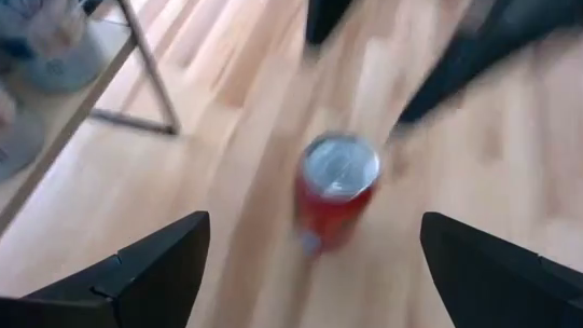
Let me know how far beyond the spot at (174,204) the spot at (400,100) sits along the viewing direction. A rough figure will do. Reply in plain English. That's about 3 inches.
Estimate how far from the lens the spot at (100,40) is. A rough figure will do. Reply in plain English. Looks like 11 inches.
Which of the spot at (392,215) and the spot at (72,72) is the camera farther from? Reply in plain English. My answer is the spot at (392,215).
